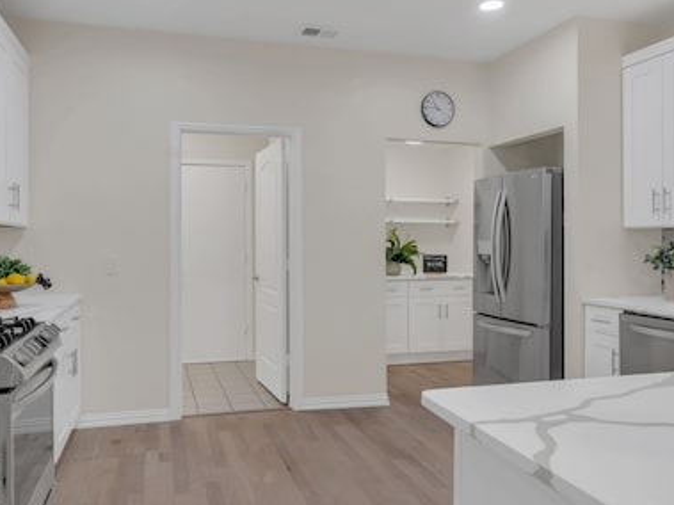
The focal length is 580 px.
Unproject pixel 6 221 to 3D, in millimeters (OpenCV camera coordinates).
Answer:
(-1785, -168, 3045)

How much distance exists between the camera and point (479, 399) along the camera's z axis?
1303mm

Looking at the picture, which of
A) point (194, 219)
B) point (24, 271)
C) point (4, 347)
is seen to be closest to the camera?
point (4, 347)

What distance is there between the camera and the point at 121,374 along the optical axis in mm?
3837

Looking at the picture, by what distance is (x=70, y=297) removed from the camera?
139 inches

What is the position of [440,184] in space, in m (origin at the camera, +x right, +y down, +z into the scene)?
(1.14, -0.76, 6.56)

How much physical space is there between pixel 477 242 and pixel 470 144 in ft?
2.86

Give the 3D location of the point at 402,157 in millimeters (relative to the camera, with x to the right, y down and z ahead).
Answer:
(712, -1046, 6437)

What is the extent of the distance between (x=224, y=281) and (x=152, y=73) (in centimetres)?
244

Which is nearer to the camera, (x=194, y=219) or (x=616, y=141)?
(x=616, y=141)

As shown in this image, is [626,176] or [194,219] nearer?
[626,176]

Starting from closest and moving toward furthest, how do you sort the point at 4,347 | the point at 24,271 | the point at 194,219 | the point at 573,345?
1. the point at 4,347
2. the point at 24,271
3. the point at 573,345
4. the point at 194,219

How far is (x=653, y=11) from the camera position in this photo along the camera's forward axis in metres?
3.78

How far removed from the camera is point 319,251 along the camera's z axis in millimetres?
4284

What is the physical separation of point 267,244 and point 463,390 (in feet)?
11.2

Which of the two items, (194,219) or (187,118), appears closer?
(187,118)

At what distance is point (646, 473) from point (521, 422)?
0.87 ft

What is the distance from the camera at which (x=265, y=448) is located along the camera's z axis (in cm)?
347

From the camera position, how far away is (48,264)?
3.66m

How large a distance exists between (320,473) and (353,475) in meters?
0.17

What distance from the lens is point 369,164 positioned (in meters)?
4.41

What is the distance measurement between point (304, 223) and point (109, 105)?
61.4 inches

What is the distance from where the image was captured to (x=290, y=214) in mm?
4250
